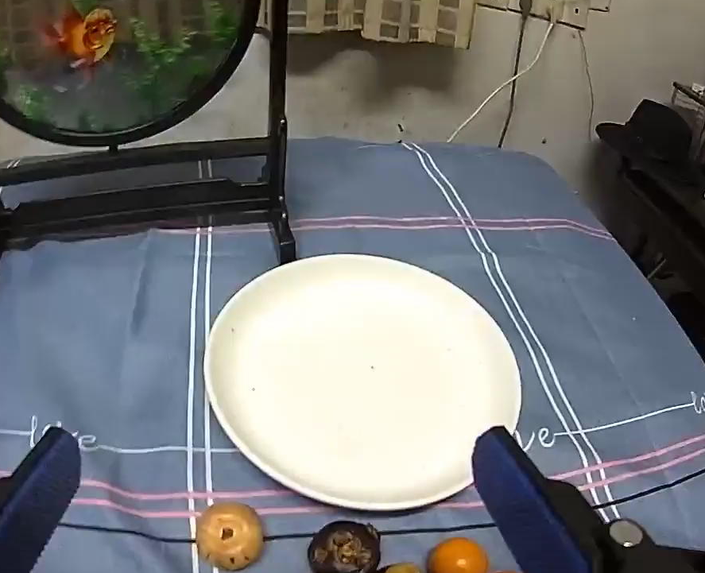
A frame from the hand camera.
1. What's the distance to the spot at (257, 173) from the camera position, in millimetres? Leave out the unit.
634
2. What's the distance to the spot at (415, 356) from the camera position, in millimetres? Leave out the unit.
426
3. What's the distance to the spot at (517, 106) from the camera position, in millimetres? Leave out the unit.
1214
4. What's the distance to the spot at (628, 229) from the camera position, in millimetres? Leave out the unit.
1530
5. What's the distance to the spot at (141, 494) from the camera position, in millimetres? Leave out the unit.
298
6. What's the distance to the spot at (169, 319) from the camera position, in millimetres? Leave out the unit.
426
